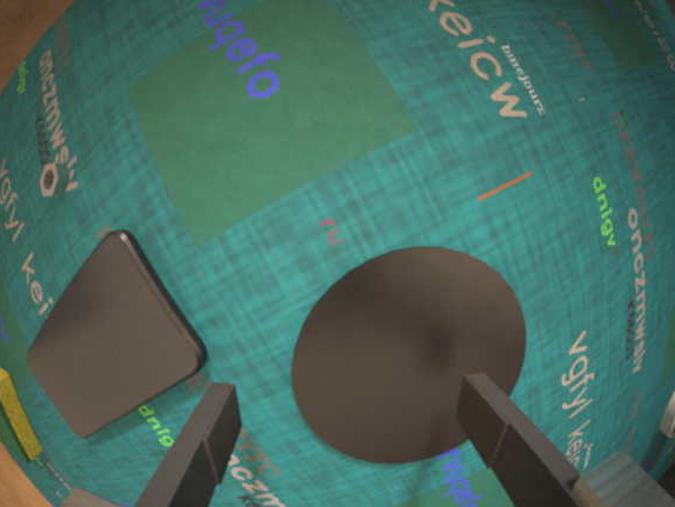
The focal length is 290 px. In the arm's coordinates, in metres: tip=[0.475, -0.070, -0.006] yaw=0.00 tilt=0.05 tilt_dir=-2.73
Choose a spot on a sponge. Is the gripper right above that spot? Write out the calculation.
Sponge: pixel (17, 405)
Spot straight below the gripper: (350, 379)
Error right in the picture ≈ -0.275 m
Error up in the picture ≈ -0.069 m
Picture right, in the arm's axes = (cos(yaw), sin(yaw)) = (cos(0.00), sin(0.00)) = (1.000, 0.000)
Picture up, in the arm's axes = (-sin(yaw), cos(yaw)) = (0.000, 1.000)
Move = error right × picture right + error up × picture up = -0.275 × (1.000, 0.000) + (-0.069) × (0.000, 1.000) = (-0.275, -0.069) m
Goal = tip + move = (0.475, -0.070) + (-0.275, -0.069) = (0.200, -0.139) m
Distance to move = √((-0.275)² + (-0.069)²) = 0.284 m
Lined up (within 0.02 m)? 0.284 ≥ 0.02, so no
